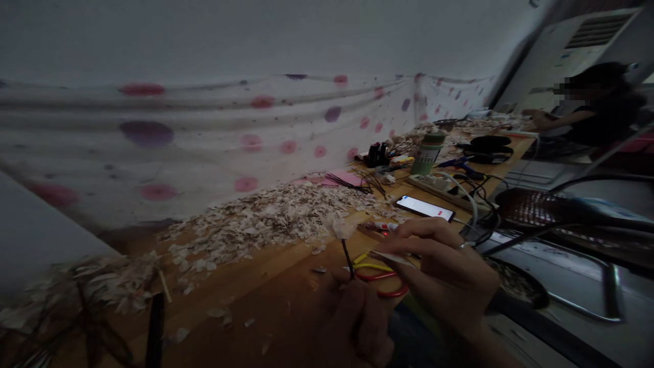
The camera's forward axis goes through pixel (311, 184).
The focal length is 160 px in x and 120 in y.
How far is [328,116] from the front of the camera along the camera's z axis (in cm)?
68.6

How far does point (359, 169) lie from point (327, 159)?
0.178 meters

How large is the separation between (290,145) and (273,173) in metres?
0.166

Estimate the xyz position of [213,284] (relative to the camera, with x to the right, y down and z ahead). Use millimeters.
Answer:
(-216, 291, 354)

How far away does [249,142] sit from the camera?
21.48 inches

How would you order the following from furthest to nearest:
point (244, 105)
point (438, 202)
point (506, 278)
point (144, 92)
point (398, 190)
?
1. point (506, 278)
2. point (398, 190)
3. point (438, 202)
4. point (244, 105)
5. point (144, 92)

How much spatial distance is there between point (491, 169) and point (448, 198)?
1.634 ft

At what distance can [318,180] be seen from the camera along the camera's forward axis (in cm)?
71.9

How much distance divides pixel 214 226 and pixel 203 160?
28.0 cm

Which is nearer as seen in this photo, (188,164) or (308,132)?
(188,164)

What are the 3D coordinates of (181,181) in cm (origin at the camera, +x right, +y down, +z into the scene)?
(-40.1, -1.4, 49.3)

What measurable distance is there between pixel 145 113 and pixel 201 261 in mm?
487

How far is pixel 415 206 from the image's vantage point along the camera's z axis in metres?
0.509

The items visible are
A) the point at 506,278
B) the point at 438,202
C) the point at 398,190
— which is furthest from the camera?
the point at 506,278

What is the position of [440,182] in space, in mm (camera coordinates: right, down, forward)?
(453, -11, 571)

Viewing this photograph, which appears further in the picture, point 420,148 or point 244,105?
point 420,148

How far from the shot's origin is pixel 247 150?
56.0 cm

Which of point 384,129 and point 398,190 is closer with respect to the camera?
point 398,190

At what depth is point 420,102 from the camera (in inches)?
41.09

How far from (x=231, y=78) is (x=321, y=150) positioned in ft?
1.501

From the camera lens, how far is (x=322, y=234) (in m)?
0.454

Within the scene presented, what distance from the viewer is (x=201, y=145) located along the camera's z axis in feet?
1.552

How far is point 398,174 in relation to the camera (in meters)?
0.771
